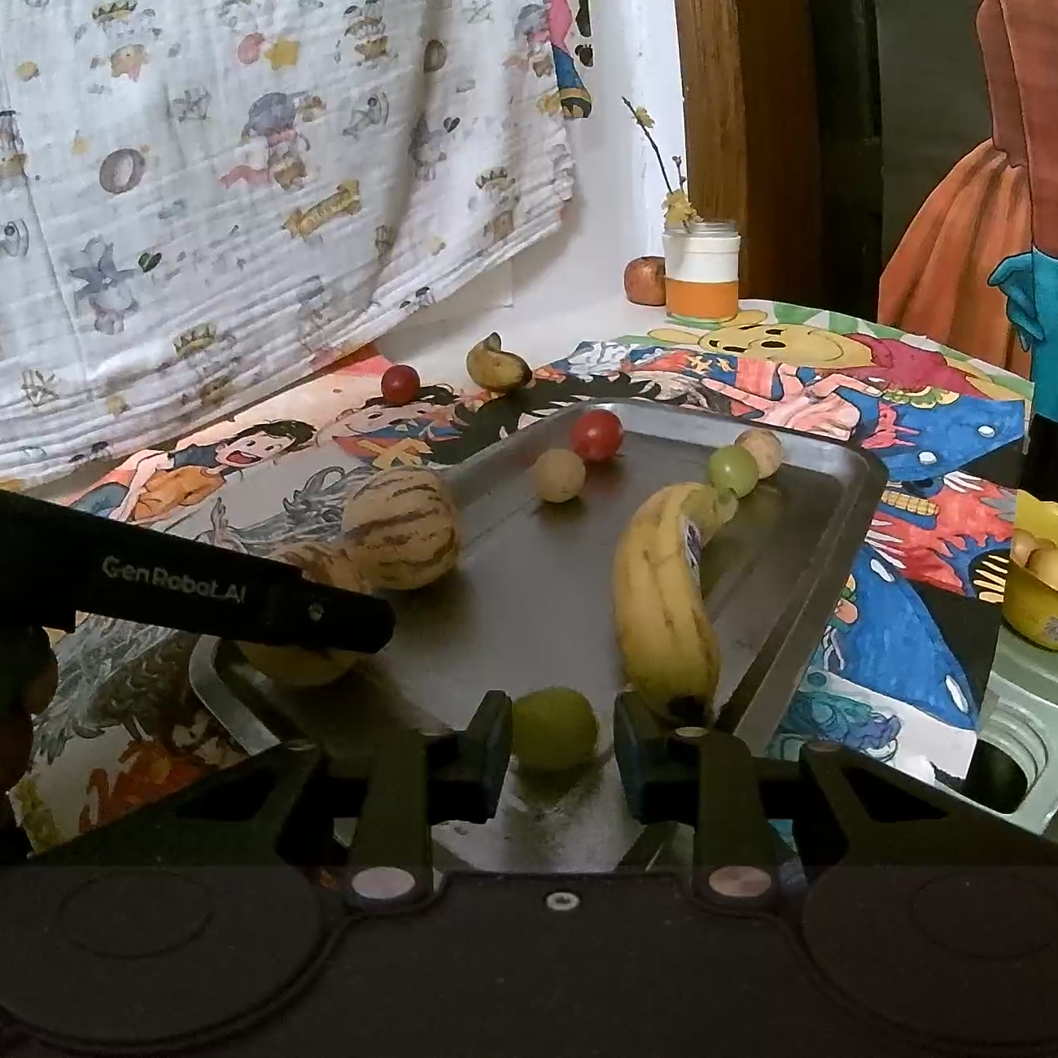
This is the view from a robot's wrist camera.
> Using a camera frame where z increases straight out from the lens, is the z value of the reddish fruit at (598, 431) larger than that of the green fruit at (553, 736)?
yes
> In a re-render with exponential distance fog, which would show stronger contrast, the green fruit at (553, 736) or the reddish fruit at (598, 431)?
the green fruit
